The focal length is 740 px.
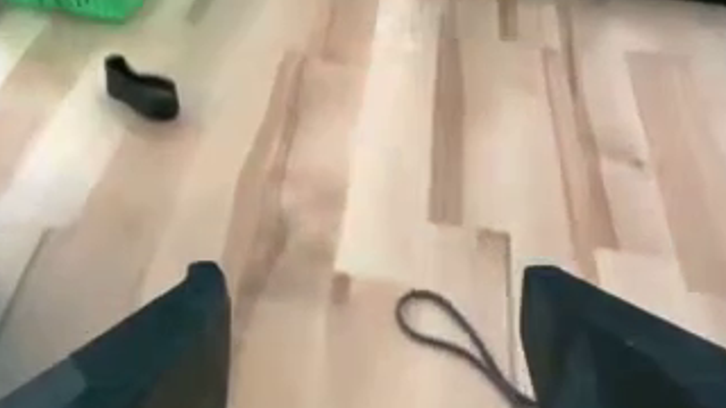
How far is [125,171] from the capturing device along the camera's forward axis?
0.39 metres

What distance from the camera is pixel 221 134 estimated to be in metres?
0.42

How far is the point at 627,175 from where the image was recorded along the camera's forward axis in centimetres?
43.3

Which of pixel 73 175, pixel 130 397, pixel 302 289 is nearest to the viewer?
pixel 130 397

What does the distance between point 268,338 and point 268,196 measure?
88mm

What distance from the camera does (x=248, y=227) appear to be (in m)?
0.37

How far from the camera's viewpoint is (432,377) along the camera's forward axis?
0.33m

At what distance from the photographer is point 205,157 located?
404 millimetres

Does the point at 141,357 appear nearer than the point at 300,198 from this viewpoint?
Yes

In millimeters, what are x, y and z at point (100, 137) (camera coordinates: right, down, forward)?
(-148, -38, 404)

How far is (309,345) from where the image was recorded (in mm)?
329

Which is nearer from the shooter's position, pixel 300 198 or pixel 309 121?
pixel 300 198

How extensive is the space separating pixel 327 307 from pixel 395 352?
0.04 meters

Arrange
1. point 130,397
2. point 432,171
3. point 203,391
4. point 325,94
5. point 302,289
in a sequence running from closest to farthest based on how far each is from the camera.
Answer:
point 130,397 < point 203,391 < point 302,289 < point 432,171 < point 325,94

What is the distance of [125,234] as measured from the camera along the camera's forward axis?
35.9cm

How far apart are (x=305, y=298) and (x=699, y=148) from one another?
268 millimetres

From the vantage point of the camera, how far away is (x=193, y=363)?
0.08 meters

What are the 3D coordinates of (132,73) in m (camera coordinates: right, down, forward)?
(-0.136, -0.077, 0.421)

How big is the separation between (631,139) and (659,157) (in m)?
0.02

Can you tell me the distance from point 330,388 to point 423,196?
0.420 ft

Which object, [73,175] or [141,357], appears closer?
[141,357]

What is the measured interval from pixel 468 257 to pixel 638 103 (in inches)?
7.38

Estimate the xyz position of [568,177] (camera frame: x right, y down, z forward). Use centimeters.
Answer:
(11.6, -1.5, 42.6)
